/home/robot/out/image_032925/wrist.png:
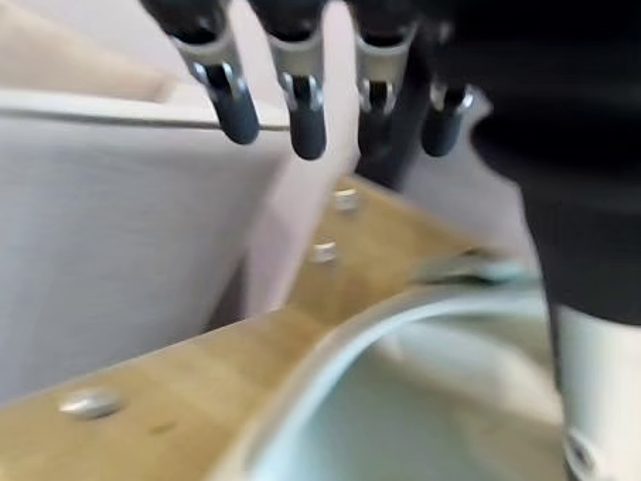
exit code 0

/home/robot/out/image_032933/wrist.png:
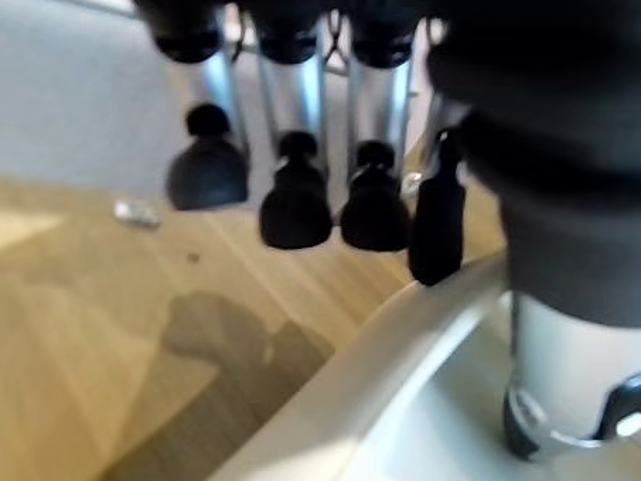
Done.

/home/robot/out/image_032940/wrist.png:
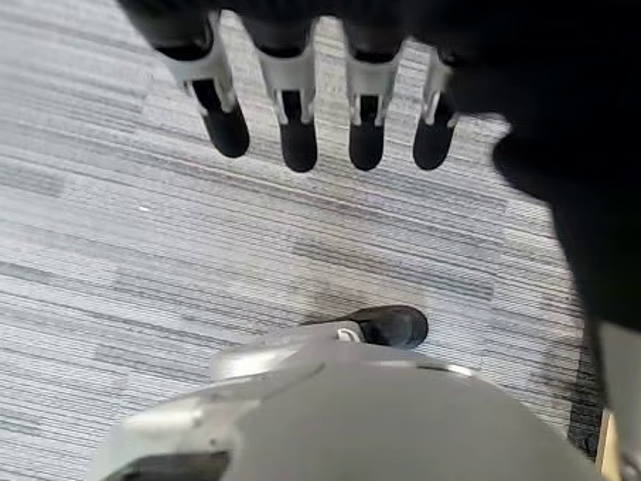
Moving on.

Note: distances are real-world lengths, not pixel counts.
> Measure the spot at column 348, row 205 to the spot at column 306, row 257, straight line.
0.095 meters
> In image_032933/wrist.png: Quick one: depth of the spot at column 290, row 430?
0.080 meters
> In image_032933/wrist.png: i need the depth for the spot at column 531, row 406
0.099 meters
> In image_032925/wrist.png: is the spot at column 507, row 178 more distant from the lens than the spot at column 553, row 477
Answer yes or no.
no
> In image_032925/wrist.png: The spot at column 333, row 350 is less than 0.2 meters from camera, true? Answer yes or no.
yes
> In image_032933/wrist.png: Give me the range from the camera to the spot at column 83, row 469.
0.173 meters
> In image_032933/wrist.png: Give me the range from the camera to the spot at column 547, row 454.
0.114 meters
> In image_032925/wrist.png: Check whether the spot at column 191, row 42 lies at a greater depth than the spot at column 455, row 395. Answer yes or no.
no
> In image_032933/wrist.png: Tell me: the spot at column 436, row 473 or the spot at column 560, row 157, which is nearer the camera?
the spot at column 560, row 157
